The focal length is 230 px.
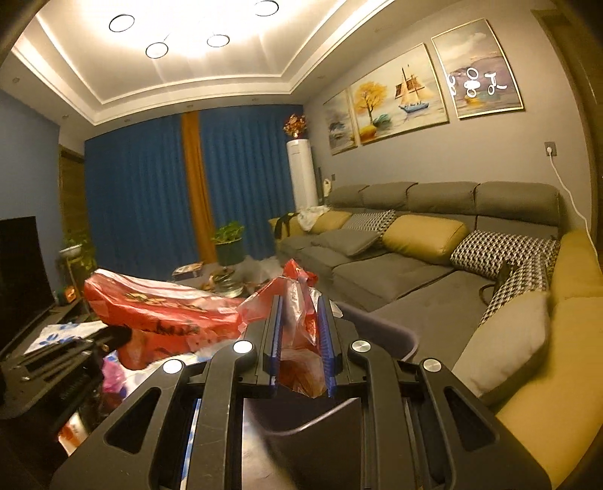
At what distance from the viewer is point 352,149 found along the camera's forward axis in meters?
2.59

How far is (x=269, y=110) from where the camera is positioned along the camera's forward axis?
10.473 ft

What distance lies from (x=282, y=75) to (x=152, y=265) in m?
3.20

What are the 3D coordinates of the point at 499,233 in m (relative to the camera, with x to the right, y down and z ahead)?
(1.218, -0.084, 1.035)

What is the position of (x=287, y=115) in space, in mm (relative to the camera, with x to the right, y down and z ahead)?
(-200, -2092, 3309)

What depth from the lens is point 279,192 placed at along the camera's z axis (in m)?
3.46

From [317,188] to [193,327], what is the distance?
3.45m

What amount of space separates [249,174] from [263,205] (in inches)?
19.76

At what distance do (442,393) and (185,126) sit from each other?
365.7 cm

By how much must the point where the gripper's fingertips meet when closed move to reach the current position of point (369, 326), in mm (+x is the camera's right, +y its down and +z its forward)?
(103, 84, 198)

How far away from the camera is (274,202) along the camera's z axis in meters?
3.45

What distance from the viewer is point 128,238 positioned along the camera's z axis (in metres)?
2.63

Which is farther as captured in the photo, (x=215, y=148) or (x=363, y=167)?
(x=215, y=148)

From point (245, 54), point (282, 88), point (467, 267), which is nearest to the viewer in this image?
point (467, 267)

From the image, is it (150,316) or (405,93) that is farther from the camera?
(405,93)

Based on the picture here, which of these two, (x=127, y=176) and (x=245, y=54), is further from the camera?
(x=127, y=176)

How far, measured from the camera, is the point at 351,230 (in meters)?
1.99

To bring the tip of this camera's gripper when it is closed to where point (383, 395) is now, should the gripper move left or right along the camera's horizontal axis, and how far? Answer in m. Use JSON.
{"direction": "right", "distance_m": 0.022}

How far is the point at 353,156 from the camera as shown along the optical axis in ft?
8.59

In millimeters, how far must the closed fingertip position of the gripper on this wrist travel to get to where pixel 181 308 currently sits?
99

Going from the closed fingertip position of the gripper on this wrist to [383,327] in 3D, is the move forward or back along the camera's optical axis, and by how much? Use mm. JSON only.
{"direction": "forward", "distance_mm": 172}

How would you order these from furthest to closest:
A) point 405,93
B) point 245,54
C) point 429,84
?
point 245,54, point 405,93, point 429,84

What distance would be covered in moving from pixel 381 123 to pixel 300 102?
181.6 cm

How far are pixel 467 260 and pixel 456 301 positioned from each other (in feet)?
1.19

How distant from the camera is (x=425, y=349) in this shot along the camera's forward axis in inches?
23.54

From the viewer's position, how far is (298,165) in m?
3.21

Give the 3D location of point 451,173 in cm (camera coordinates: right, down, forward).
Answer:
(119.2, -57.4, 149.1)
